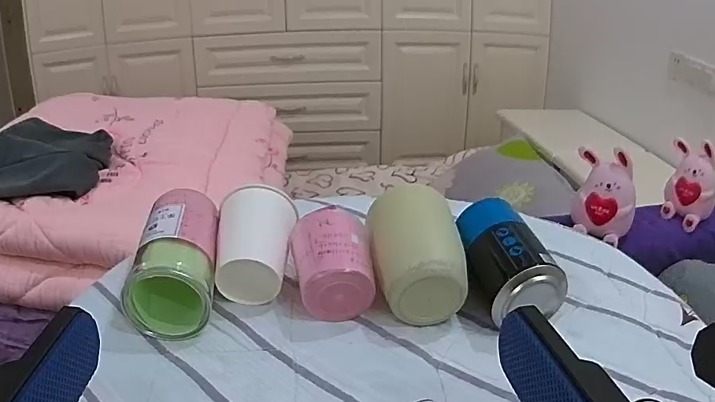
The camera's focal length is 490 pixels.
**In the real world, how wide is the white paper cup at column 256, row 215 (mm)? Leave out the unit.**
56

**I need the actual distance from the pink quilt at column 37, row 250 to the white paper cup at column 256, row 215, not the on-screen one. Use mm. Leave out the unit.**
642

**Verify: width of the pink cup at column 330, row 240 > 80 mm? (Y/N)**
N.

**What's the real length of the pink cup at column 330, row 240, longest dimension (mm)? Leave out the unit.**
89

